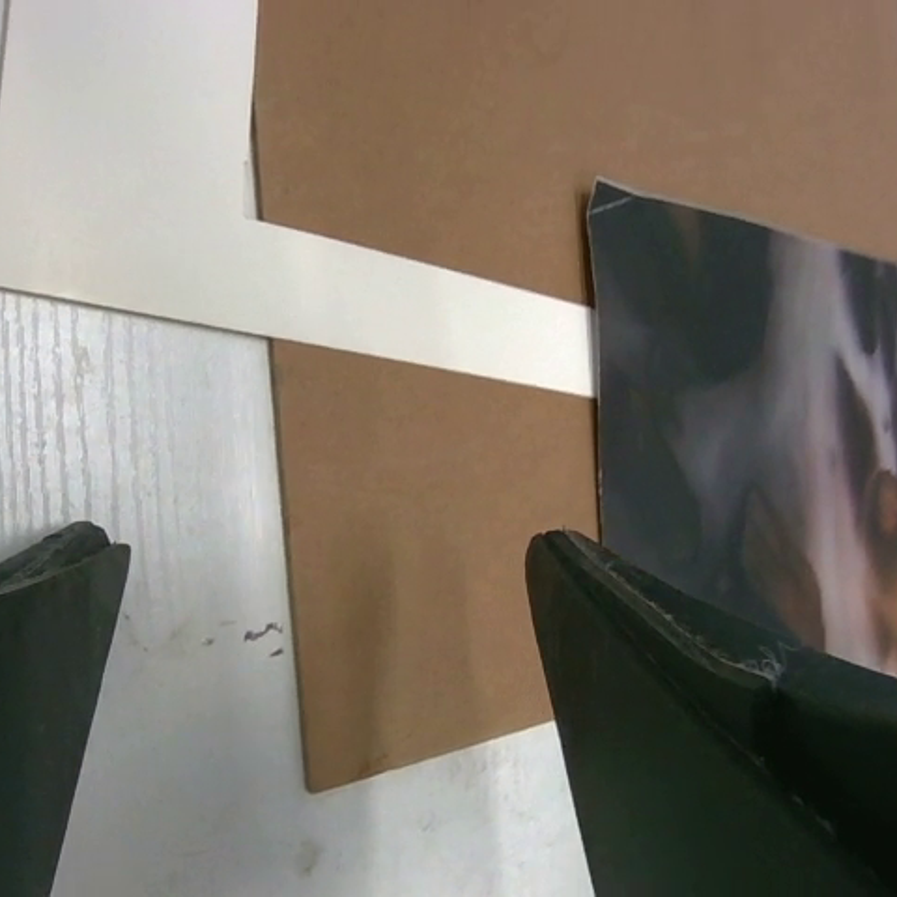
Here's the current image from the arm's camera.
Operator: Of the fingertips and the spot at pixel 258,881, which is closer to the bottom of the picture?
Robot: The spot at pixel 258,881 is nearer the bottom of the picture than the fingertips.
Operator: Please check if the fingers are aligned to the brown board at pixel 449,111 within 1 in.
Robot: No.
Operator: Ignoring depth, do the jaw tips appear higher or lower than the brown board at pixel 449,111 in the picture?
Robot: The jaw tips are lower in the picture.
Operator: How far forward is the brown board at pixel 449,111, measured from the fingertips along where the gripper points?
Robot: Around 11.9 cm forward.
